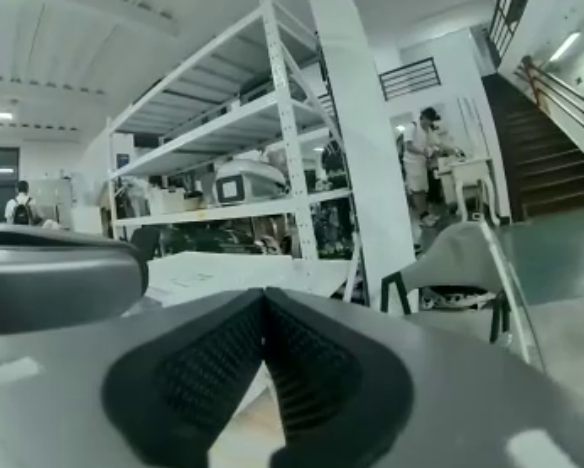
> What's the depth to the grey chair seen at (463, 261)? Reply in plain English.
The camera is separated from the grey chair seen at (463, 261) by 103.9 cm.
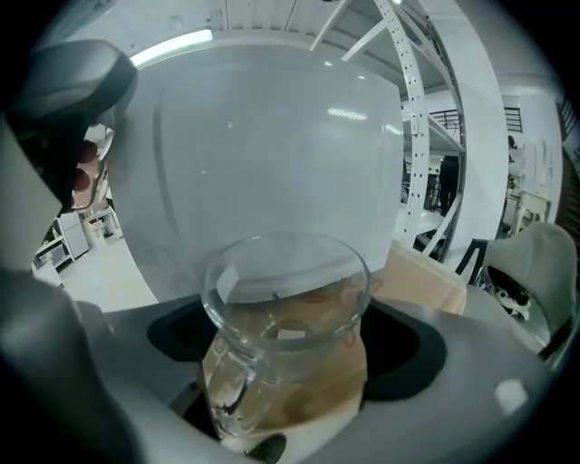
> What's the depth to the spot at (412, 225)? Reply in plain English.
The camera is separated from the spot at (412, 225) by 34.6 cm.
